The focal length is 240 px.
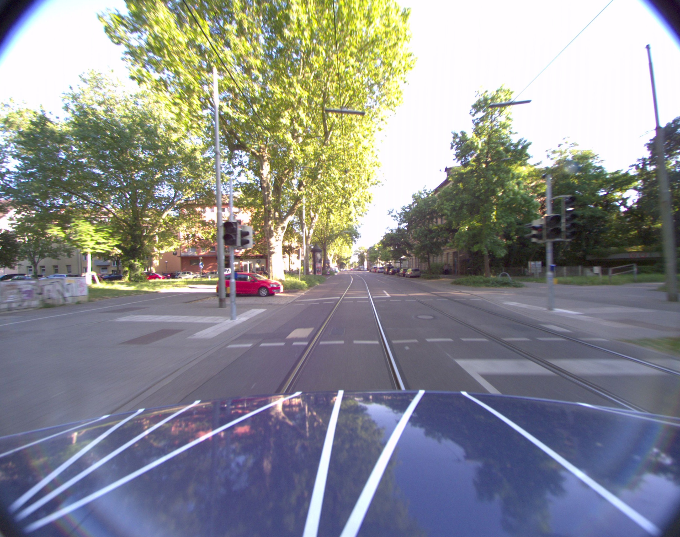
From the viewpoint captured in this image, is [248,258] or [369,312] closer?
[369,312]

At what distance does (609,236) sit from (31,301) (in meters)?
49.6

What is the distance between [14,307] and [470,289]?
21430 mm

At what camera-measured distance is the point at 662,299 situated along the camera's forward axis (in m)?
9.55

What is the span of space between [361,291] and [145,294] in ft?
46.2

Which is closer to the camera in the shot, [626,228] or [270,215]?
[270,215]

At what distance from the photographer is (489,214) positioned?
17383mm

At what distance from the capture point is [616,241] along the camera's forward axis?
2815 centimetres

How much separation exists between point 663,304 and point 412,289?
10.3 m

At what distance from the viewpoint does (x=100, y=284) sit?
1699cm

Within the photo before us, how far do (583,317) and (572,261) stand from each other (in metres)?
31.6

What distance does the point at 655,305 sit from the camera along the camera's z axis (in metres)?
8.38

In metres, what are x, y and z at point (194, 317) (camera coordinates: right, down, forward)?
(-5.33, 1.66, 8.65)

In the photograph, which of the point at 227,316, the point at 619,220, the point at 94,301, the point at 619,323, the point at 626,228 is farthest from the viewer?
the point at 619,220

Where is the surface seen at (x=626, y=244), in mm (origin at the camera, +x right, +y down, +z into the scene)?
(34229, -3220, 28640)

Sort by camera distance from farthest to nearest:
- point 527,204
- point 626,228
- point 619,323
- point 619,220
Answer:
point 619,220
point 626,228
point 527,204
point 619,323

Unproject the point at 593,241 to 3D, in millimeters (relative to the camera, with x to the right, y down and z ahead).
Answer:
(30130, -3523, 28503)

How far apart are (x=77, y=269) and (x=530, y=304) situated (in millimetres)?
75796

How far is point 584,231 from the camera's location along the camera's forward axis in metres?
29.0

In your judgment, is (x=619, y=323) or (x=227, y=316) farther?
(x=227, y=316)

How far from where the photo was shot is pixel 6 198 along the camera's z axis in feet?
87.0

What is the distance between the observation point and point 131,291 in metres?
16.2

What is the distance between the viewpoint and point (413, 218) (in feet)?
101
